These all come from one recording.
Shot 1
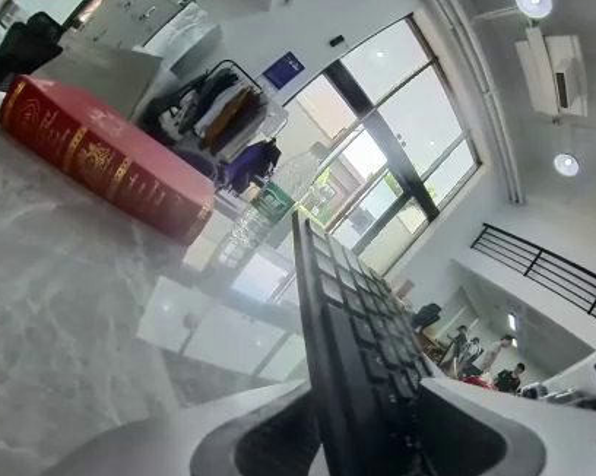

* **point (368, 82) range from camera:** 10 ft
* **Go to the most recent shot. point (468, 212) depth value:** 13 ft
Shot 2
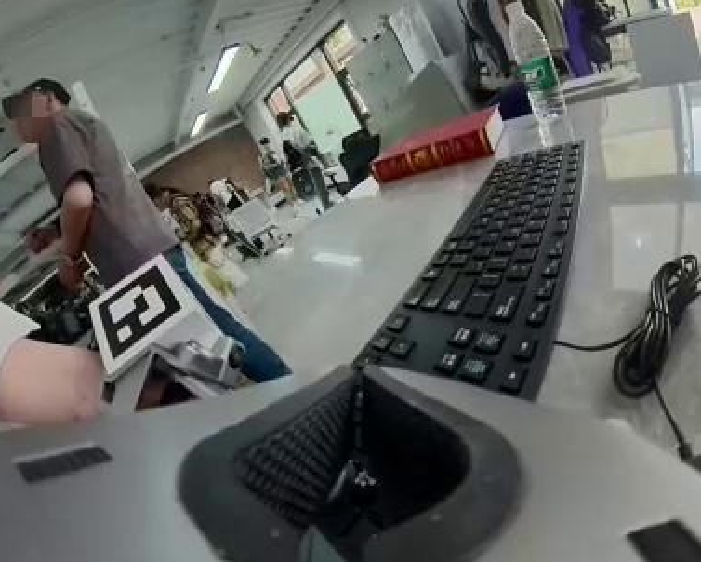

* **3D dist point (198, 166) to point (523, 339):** 18 ft
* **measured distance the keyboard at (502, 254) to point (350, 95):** 15 ft
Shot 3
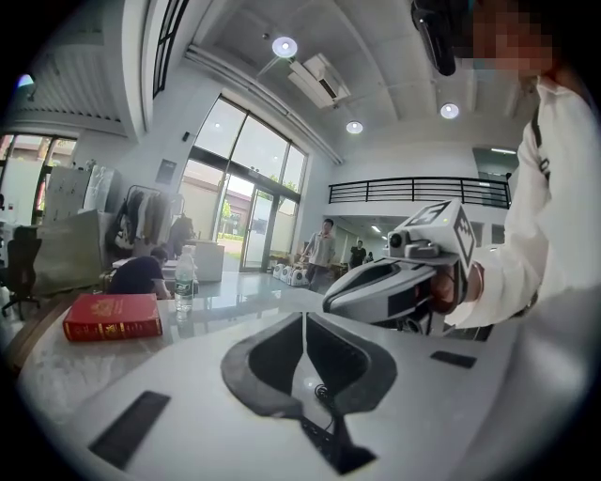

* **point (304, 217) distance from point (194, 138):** 12 ft
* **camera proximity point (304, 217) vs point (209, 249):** point (209, 249)
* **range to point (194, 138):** 7 ft
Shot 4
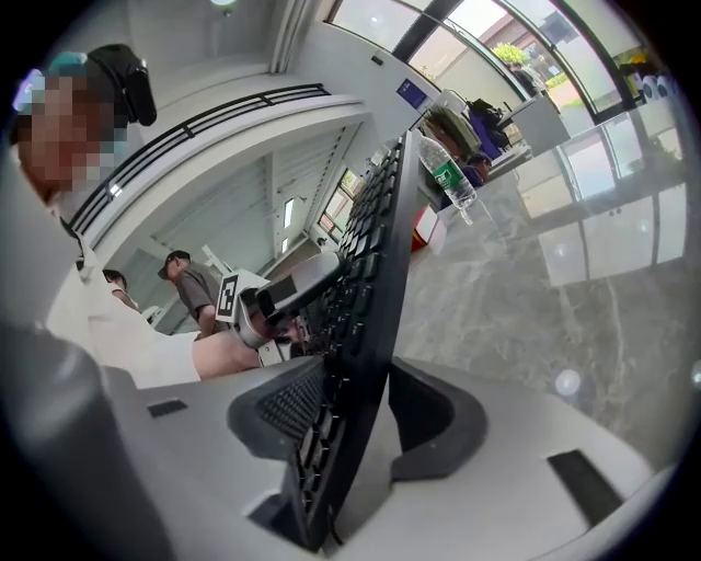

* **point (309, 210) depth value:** 17 ft
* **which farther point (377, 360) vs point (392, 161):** point (392, 161)
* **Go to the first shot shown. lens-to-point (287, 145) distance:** 11 ft
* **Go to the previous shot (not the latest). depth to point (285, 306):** 2 ft
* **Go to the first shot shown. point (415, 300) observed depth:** 15 ft
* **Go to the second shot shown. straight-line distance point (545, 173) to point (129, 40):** 11 ft
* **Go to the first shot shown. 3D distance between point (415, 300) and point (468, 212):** 8 ft
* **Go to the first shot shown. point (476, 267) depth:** 12 ft
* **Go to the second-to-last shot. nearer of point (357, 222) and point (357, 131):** point (357, 131)
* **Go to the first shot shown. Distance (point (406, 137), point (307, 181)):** 13 ft
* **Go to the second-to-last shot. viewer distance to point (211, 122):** 8 ft
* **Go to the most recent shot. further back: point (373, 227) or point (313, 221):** point (313, 221)
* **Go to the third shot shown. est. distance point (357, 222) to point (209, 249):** 17 ft
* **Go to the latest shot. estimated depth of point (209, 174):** 4 ft
